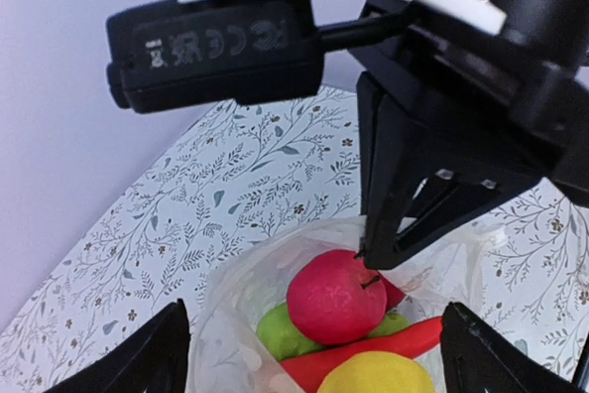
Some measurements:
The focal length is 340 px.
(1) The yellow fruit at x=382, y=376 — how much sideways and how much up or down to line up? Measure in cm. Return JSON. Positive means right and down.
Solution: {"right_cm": 3.8, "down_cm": 9.5}
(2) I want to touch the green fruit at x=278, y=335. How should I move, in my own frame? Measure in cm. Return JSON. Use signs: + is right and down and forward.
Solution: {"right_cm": -3.1, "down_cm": 16.2, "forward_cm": 10.2}
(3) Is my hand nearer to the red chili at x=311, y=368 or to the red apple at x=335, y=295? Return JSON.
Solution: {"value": "red apple"}
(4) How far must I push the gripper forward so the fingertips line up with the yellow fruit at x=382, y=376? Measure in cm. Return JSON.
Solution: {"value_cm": 2.7}
